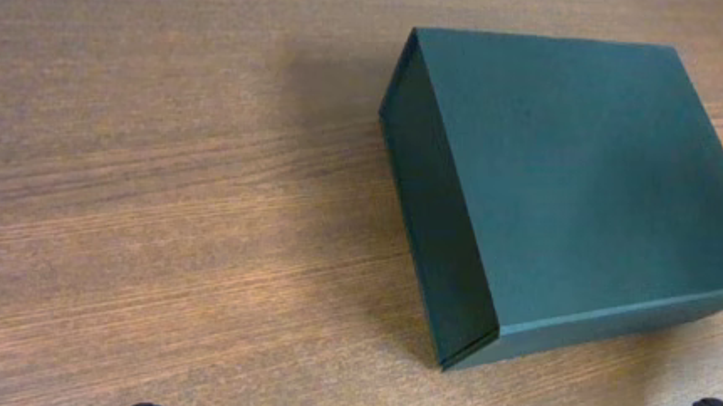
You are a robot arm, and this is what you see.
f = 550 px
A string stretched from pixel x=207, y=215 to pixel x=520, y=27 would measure 31 cm.
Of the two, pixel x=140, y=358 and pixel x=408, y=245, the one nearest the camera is pixel x=140, y=358.
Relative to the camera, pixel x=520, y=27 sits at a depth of 47 cm.
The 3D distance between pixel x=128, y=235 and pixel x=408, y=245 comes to 16 cm.
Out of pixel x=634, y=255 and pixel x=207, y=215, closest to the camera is pixel x=634, y=255.
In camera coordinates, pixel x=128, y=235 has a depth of 31 cm.
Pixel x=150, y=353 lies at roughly 28 cm from the camera.
